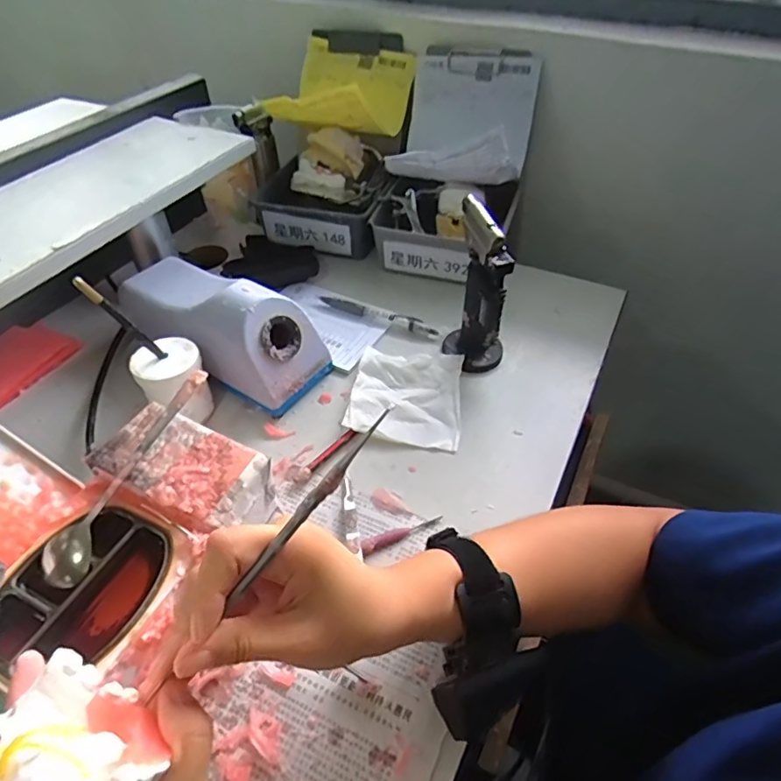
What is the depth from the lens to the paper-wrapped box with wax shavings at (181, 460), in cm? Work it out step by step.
Edge pixels: (112, 436), (271, 515)
True size across the view ~ 13.2 cm
Apparent size = sqrt((271 - 112)**2 + (515 - 436)**2) = 178 px
Focal length ~ 540 px
Depth = focal length * true size / apparent size = 540 * 13.2 / 178 = 40.0 cm
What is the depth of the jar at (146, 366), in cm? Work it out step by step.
Edge pixels: (74, 277), (205, 419)
True size across the view ~ 15.6 cm
Apparent size = sqrt((205 - 74)**2 + (419 - 277)**2) = 193 px
Depth = focal length * true size / apparent size = 540 * 15.6 / 193 = 43.6 cm
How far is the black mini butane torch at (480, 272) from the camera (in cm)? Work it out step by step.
Edge pixels: (487, 207), (463, 371)
True size across the view ~ 15.4 cm
Apparent size = sqrt((487 - 463)**2 + (371 - 207)**2) = 166 px
Depth = focal length * true size / apparent size = 540 * 15.4 / 166 = 50.1 cm
